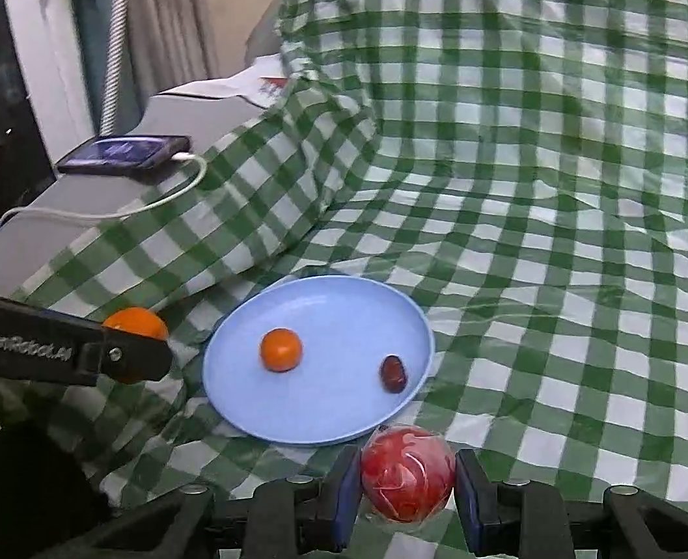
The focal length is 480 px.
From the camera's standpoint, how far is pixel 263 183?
56.3 cm

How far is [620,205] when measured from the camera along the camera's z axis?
1.868 ft

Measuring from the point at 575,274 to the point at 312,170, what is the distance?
1.139 ft

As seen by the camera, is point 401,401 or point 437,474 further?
point 401,401

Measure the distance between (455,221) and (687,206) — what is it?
1.071 feet

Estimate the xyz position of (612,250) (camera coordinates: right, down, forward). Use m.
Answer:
(0.310, -0.042, 0.508)

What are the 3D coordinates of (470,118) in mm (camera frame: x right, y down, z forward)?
(177, -240, 669)

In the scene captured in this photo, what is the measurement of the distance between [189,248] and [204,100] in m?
0.247

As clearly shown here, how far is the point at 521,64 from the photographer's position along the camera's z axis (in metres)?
0.615

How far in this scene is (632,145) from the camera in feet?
1.864

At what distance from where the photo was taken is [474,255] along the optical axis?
1.747ft

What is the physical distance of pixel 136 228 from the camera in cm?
43.1

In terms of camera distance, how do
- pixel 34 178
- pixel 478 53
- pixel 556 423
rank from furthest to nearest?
pixel 34 178
pixel 478 53
pixel 556 423

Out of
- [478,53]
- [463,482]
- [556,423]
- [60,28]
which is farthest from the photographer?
[60,28]

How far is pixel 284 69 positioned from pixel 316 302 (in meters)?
0.389

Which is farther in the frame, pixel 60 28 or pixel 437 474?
pixel 60 28

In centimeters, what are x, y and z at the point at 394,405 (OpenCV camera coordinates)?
(3.9, 9.9, 37.3)

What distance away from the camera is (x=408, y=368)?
40.2cm

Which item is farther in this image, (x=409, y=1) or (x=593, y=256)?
(x=409, y=1)

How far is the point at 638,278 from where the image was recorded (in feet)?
1.514

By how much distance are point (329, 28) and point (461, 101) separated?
0.251 m

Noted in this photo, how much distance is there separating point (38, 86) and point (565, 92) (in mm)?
1118

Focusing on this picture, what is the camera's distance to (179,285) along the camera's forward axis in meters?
0.424
